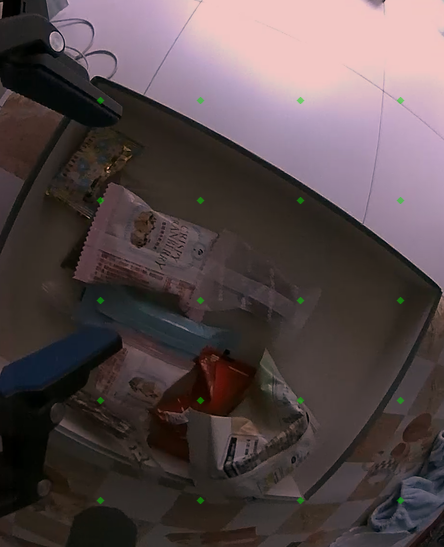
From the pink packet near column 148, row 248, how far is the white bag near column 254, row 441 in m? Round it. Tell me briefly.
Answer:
Around 0.13m, point to point.
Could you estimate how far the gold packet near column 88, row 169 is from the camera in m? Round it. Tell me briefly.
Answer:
About 0.17m.
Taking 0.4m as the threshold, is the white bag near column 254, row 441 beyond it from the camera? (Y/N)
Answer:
N
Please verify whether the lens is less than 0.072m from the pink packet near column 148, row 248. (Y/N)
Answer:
N
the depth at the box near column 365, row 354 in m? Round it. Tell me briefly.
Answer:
It's 0.22m away.
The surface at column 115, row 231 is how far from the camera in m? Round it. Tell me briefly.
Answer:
Somewhere near 0.16m.
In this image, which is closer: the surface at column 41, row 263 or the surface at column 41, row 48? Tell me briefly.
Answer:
The closer one is the surface at column 41, row 48.
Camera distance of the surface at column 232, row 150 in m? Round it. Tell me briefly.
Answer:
Maybe 0.15m.
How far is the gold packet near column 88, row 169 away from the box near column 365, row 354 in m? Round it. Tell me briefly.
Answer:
0.25m or so.
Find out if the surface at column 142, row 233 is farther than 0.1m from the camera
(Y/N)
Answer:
Y
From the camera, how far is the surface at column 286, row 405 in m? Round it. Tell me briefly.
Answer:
Somewhere near 0.16m.
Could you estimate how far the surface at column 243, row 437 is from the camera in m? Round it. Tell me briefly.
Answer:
It's about 0.15m away.
